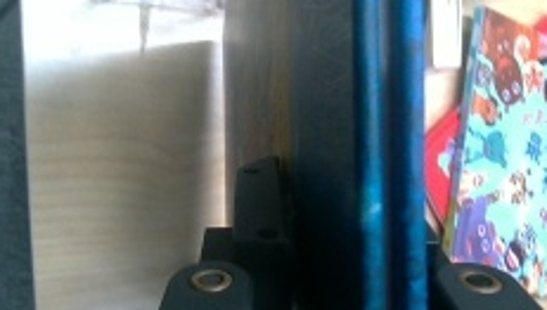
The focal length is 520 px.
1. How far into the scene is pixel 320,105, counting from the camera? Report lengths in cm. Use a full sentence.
From the lens, pixel 320,105 is about 8.0 centimetres away.
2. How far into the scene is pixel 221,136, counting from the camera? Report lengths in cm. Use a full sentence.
From the lens, pixel 221,136 is about 36.3 centimetres away.
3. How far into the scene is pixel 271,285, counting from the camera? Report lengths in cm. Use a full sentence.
From the lens, pixel 271,285 is about 8.4 centimetres away.
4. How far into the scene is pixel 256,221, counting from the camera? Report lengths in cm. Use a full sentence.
From the lens, pixel 256,221 is about 9.0 centimetres away.
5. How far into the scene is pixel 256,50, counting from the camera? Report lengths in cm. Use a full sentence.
From the lens, pixel 256,50 is about 17.8 centimetres away.
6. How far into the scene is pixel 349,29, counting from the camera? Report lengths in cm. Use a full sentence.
From the lens, pixel 349,29 is about 6.6 centimetres away.
